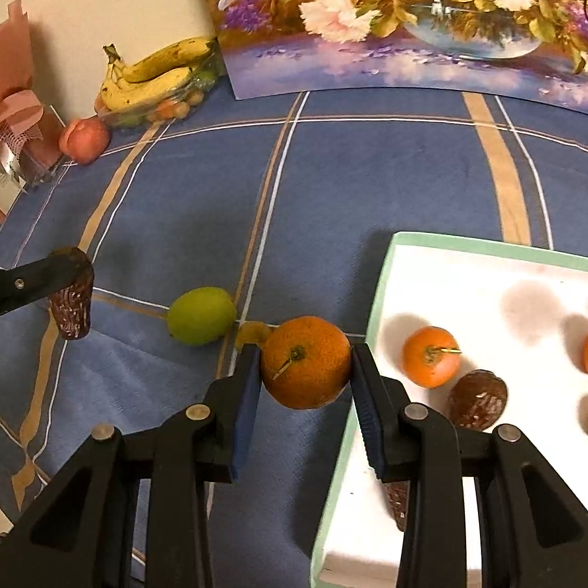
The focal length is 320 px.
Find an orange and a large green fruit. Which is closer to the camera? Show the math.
Orange: at (305, 358), depth ≈ 10.6 cm
Large green fruit: at (201, 313), depth ≈ 20.4 cm
Depths: 10.6 < 20.4
Closer to the camera: orange
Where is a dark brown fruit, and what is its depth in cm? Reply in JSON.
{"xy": [477, 400], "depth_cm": 14.0}
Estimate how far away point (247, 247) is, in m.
0.256
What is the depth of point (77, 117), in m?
0.492
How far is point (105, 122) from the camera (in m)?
0.396
